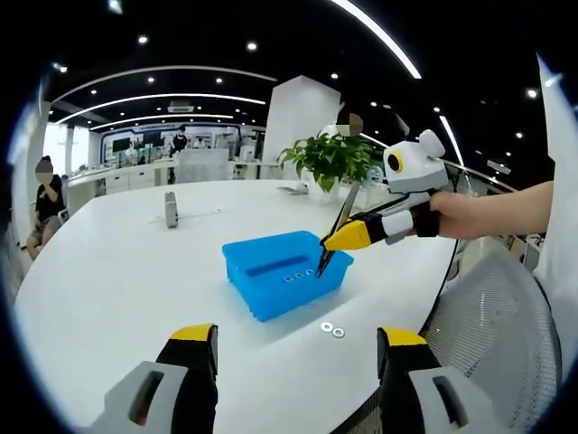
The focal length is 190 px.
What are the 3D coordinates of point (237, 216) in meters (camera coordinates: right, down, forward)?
(-0.179, -0.054, 0.531)

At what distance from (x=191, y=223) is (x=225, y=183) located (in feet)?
1.94

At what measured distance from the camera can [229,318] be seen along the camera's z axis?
0.687ft

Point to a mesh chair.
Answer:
(492, 334)

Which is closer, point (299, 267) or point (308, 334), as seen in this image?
point (308, 334)

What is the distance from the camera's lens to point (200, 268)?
0.950 feet

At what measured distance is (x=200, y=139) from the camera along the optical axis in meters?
4.13

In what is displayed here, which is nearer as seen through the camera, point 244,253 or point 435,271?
point 244,253

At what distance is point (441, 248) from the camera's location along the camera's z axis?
0.54 metres

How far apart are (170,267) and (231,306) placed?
147 mm

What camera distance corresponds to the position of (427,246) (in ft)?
1.76

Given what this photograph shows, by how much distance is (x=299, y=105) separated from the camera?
2519 mm

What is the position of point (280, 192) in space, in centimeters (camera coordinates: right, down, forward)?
(-9.4, -21.1, 91.6)

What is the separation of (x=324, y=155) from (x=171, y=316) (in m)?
0.68

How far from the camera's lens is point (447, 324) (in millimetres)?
216

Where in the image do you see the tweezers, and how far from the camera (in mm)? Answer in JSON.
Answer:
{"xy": [323, 260], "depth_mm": 215}

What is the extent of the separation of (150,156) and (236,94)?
2683 millimetres

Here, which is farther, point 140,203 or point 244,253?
point 140,203

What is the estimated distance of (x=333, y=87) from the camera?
2.69 metres

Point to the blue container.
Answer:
(284,280)
